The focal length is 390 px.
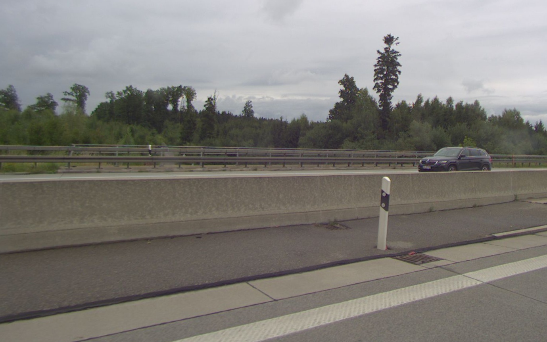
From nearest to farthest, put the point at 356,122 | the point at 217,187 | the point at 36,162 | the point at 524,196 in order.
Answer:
1. the point at 217,187
2. the point at 524,196
3. the point at 36,162
4. the point at 356,122

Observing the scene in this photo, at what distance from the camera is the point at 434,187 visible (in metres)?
9.30

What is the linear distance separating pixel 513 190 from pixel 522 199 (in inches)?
16.6

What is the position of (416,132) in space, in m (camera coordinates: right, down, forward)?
(24.34, -6.30, 64.31)

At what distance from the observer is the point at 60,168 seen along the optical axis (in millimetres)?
19093

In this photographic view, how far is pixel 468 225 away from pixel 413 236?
69.4 inches

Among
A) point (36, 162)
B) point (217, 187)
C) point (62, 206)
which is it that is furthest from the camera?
point (36, 162)

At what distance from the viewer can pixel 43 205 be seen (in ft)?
18.7

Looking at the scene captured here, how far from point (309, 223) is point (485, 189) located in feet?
19.1

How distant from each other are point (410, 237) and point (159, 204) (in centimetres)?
412

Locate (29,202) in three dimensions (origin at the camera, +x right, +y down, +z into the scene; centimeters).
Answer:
(-326, 39, 559)

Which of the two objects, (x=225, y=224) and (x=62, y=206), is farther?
(x=225, y=224)

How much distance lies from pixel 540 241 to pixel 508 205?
135 inches

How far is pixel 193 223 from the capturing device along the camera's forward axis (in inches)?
258

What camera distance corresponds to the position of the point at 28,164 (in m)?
19.8

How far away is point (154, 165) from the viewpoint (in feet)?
71.2

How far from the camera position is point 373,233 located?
589 cm

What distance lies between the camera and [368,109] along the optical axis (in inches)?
2826

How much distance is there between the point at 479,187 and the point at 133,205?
28.3 ft

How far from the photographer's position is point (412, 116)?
231ft

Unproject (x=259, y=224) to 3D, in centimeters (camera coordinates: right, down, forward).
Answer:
(-23, 91, 708)

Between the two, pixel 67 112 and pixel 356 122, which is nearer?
pixel 356 122

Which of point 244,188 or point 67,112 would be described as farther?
point 67,112
